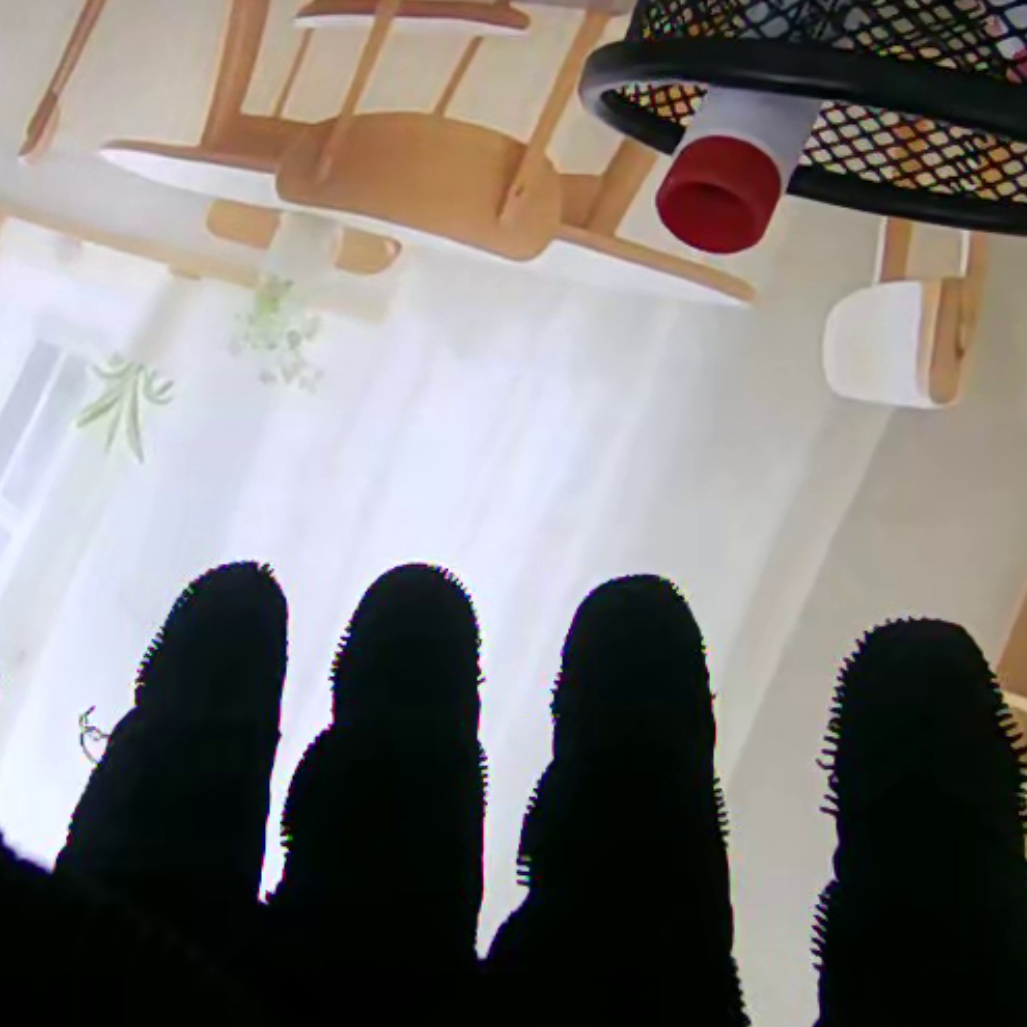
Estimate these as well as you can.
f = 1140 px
The estimated width of the red cap at pixel (x=720, y=189) is 14 mm.
